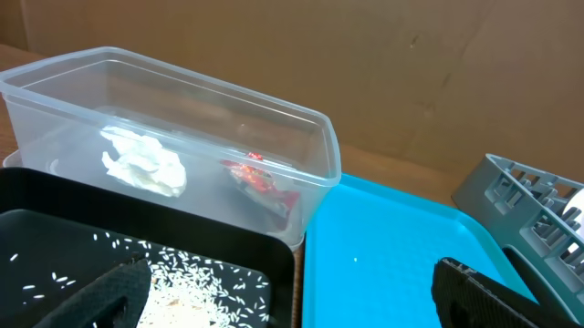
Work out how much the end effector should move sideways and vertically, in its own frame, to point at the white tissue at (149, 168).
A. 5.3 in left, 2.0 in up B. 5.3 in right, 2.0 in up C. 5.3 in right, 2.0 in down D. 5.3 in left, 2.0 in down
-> D
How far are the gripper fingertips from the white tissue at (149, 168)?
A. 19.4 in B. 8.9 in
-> B
